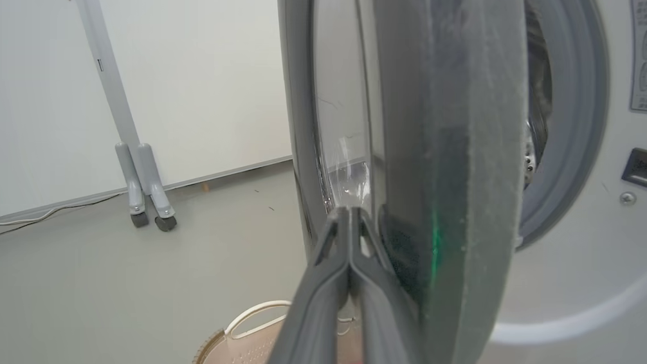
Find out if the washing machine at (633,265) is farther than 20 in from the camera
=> no
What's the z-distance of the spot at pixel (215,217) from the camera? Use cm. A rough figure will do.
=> 103 cm
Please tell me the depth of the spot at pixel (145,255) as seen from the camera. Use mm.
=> 854 mm
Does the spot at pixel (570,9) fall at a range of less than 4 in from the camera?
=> no
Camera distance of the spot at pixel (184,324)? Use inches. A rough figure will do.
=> 24 in
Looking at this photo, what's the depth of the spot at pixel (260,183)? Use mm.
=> 1255 mm
